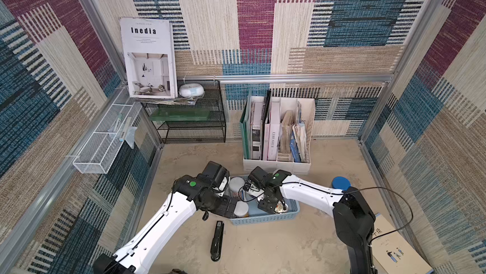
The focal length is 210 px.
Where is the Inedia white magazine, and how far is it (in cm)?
(149, 44), 77.4 cm
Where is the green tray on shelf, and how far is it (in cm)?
(189, 114), 104.1 cm
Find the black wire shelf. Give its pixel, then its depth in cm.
(196, 114), 104.8 cm
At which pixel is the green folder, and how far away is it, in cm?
(245, 122), 86.7 cm
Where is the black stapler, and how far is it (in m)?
(216, 246), 0.819 m
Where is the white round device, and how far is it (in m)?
(189, 90), 0.876 m
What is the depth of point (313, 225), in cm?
91.0
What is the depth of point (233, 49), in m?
0.87
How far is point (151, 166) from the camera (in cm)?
118.1
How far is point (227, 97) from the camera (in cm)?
105.6
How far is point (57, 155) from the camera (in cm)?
62.1
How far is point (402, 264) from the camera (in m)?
0.81
